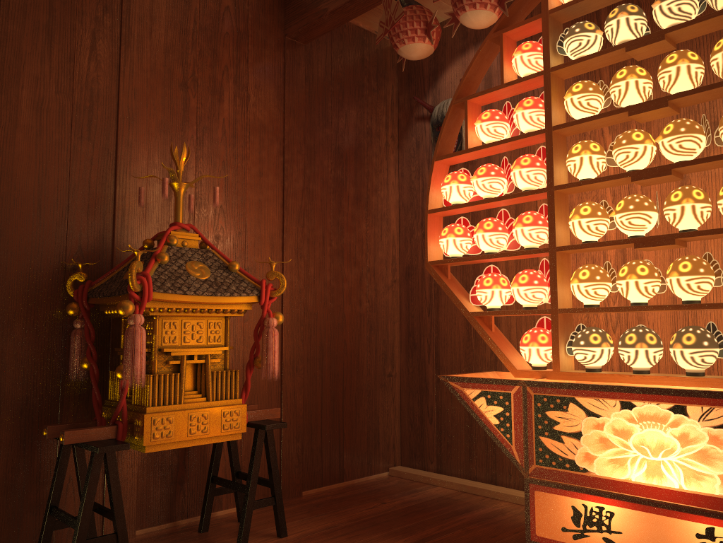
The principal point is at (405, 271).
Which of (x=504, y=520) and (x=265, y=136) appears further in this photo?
(x=265, y=136)

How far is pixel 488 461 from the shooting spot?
3125 millimetres

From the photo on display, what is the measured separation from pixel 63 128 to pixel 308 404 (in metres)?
1.63

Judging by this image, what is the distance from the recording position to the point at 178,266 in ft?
7.19

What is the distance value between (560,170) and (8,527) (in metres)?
2.32

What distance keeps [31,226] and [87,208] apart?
8.3 inches

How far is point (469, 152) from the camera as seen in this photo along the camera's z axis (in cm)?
253

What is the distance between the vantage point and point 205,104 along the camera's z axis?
111 inches

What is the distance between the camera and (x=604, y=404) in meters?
1.93

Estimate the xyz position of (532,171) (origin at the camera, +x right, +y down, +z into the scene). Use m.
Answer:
(0.47, -0.37, 2.32)

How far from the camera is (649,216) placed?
79.6 inches

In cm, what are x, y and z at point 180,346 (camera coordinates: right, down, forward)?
(-79, 26, 220)

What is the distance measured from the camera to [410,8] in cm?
244

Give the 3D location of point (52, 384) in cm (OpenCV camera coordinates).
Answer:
(-130, 41, 230)

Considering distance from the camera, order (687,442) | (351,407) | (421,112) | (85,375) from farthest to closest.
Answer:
1. (421,112)
2. (351,407)
3. (85,375)
4. (687,442)

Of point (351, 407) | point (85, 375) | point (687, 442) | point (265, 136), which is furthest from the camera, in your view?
point (351, 407)

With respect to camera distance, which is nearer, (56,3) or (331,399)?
(56,3)

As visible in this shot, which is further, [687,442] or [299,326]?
[299,326]

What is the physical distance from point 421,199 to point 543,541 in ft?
6.65

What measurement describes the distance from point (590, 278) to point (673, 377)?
411 millimetres

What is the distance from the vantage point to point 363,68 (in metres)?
3.56

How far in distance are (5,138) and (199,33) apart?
98 cm

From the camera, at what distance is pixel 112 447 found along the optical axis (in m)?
1.92
